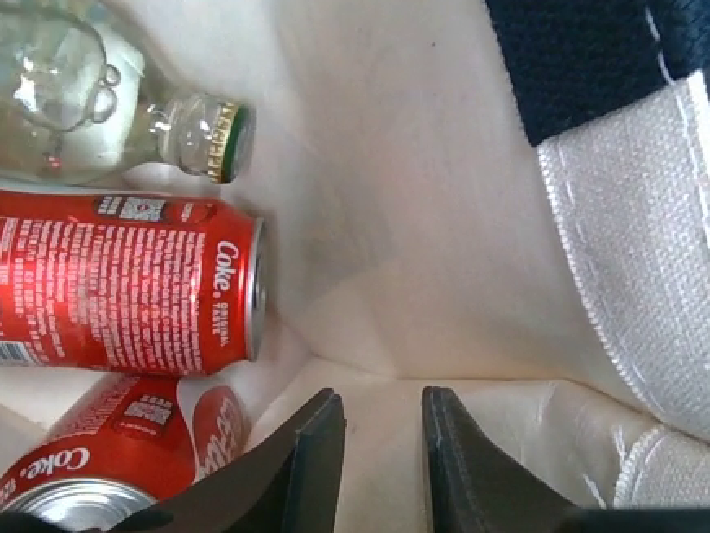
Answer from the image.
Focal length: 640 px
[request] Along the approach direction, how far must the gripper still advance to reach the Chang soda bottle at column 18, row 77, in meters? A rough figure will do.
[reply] 0.10 meters
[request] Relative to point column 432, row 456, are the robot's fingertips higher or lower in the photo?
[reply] Higher
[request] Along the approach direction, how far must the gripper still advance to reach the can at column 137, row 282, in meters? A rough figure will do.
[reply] 0.06 meters
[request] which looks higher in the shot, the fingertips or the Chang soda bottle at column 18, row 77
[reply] The Chang soda bottle at column 18, row 77
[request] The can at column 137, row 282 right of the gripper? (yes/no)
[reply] No
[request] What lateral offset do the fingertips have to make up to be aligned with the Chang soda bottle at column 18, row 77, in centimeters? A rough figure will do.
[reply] Left 11 centimeters
